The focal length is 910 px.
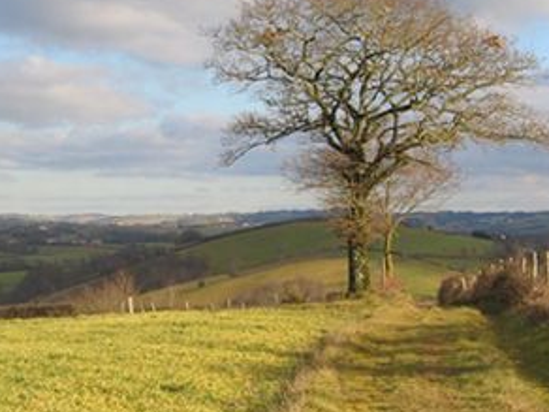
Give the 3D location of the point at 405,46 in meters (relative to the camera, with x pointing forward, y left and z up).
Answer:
(36.98, -5.30, 6.44)

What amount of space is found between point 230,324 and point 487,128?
16227 mm

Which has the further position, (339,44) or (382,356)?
(339,44)

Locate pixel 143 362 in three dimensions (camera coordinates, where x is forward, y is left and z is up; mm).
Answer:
(18536, 2634, -3168)

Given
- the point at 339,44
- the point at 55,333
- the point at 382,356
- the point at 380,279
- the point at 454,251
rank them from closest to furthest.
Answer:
the point at 382,356 < the point at 55,333 < the point at 339,44 < the point at 380,279 < the point at 454,251

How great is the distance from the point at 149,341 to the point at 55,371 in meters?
6.09

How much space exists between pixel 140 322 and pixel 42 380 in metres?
14.9

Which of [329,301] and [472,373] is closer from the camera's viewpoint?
[472,373]

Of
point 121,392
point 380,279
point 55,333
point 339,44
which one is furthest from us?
point 380,279

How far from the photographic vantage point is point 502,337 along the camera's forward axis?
25.2m

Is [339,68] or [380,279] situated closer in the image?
[339,68]

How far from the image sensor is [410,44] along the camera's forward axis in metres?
36.9

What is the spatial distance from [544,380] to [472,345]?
499cm

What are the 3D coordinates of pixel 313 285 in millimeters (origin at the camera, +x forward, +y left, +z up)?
(50129, -2143, -4372)

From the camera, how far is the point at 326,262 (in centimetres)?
7402

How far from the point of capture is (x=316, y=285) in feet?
165

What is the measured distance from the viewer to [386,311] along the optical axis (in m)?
33.2

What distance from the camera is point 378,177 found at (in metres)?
40.1

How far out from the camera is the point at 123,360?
18.8 m

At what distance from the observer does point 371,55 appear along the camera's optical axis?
37382mm

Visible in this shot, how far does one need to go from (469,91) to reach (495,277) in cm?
788

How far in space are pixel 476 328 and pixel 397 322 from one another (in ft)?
9.38

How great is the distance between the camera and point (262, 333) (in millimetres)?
25010
